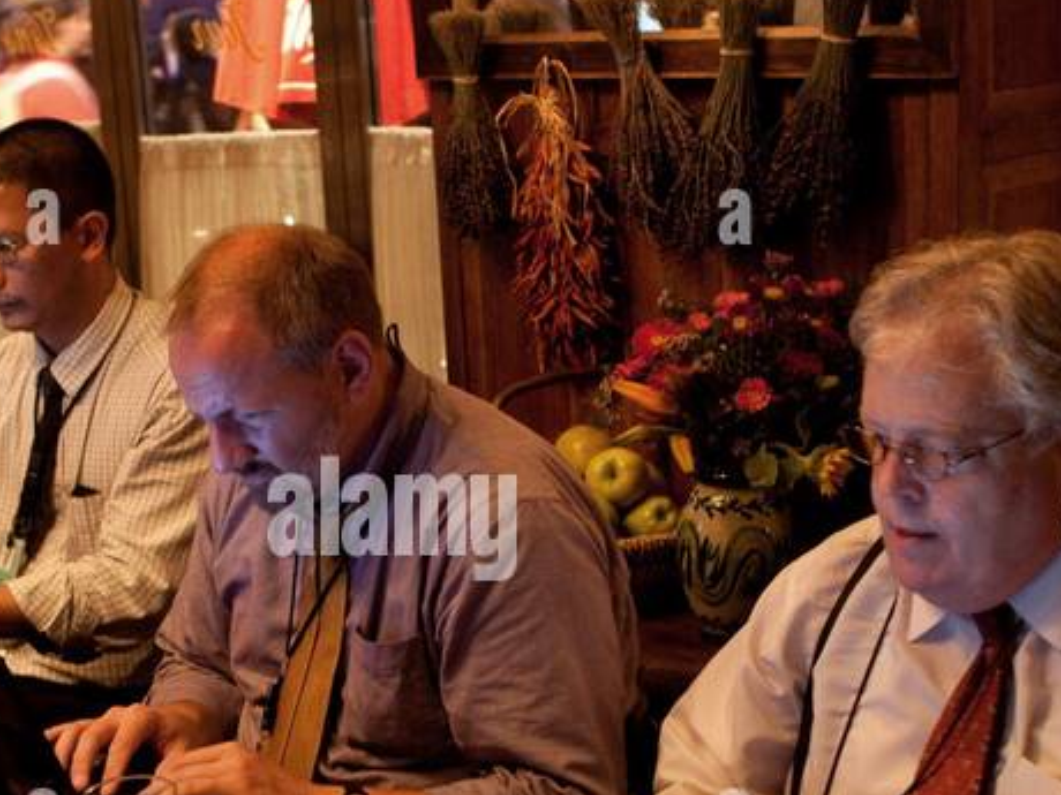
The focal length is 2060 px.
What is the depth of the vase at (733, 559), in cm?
329.9
